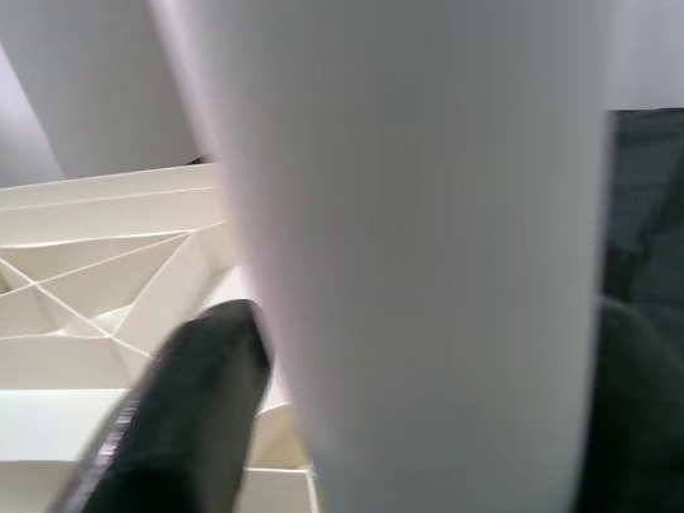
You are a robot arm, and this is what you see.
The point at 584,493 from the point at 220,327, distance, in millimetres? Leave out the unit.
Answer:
53
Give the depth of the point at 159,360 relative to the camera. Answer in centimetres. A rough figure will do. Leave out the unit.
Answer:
7
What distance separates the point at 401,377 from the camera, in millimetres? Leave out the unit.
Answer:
54
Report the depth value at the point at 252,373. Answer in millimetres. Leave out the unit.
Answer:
79
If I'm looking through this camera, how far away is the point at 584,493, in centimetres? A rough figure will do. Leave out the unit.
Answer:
6
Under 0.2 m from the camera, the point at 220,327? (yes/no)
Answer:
Yes
